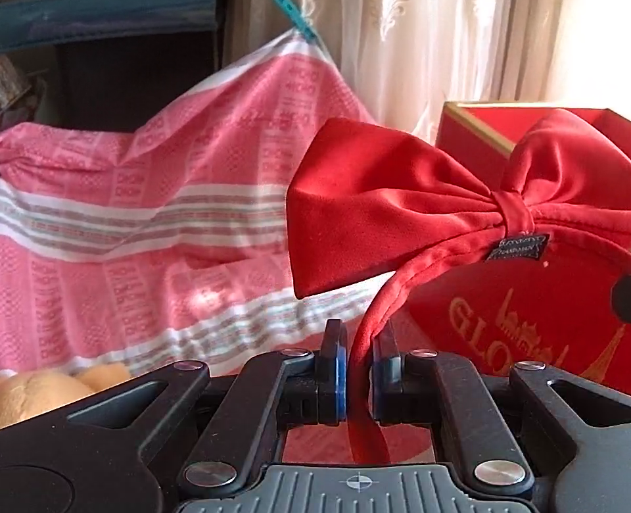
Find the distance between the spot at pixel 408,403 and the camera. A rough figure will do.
98 mm
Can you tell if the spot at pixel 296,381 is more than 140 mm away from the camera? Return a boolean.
false
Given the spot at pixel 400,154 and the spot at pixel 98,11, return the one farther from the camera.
the spot at pixel 98,11
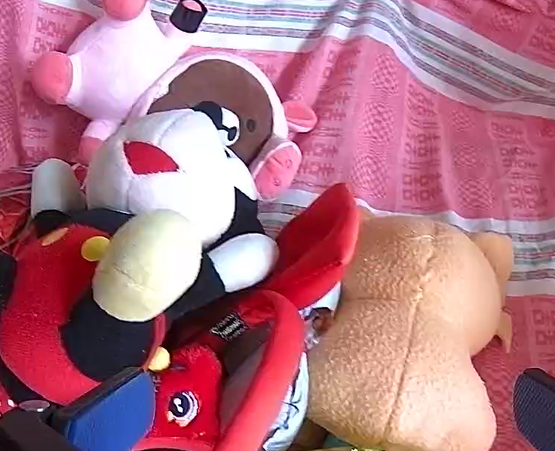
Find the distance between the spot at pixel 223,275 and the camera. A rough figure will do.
250 mm
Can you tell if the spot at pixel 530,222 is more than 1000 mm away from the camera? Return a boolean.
false
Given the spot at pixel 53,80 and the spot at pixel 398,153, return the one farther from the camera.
the spot at pixel 398,153
